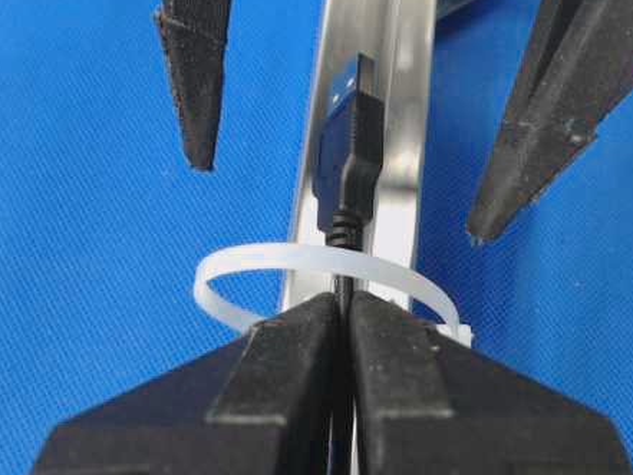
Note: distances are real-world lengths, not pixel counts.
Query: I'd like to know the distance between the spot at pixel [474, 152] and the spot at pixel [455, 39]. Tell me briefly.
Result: The distance is about 1.5 inches.
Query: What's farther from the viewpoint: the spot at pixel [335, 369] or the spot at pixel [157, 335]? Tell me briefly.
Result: My answer is the spot at pixel [157, 335].
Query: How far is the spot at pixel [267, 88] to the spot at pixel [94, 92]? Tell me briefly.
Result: Somewhere around 1.9 inches.
